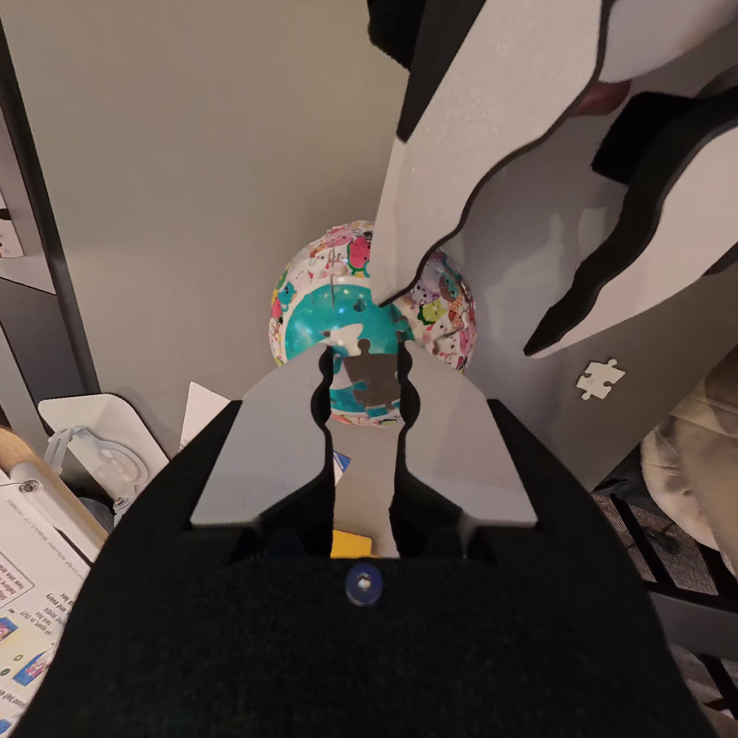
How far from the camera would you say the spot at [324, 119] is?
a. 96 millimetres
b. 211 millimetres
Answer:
b
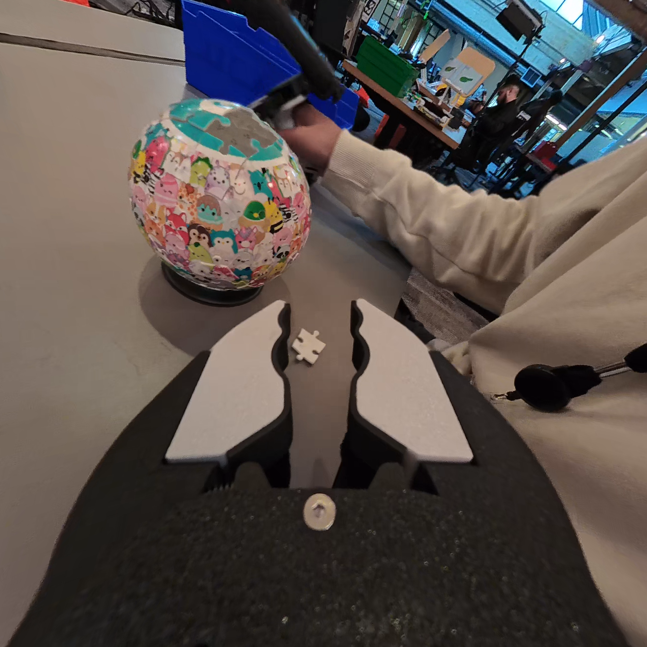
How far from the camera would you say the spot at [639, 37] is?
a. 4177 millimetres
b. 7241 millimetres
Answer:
a
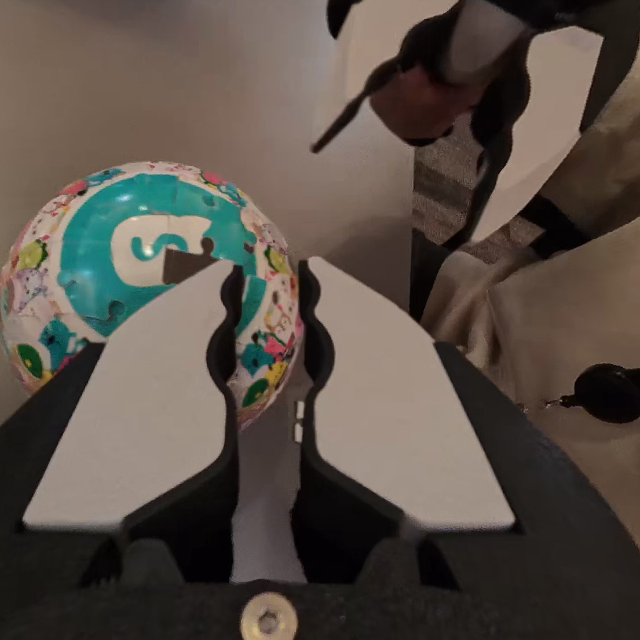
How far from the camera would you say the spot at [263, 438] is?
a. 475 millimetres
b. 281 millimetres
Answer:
b
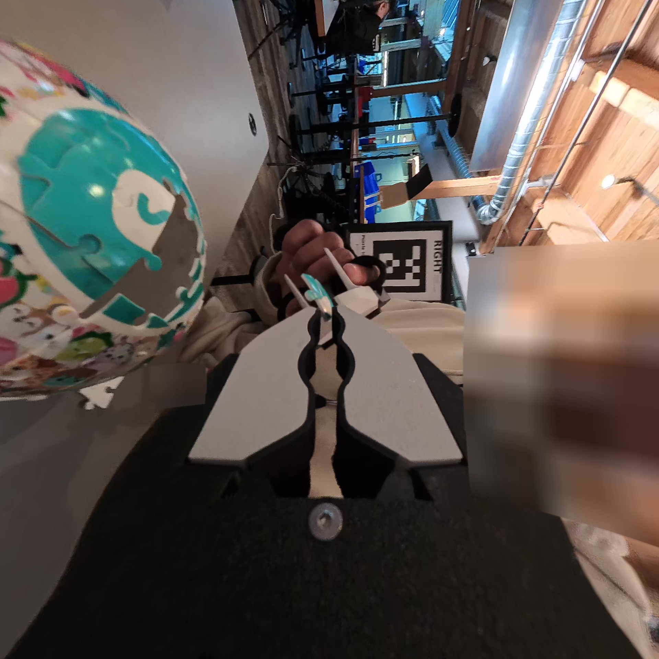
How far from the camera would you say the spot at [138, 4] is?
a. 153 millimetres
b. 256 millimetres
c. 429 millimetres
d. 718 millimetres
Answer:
b
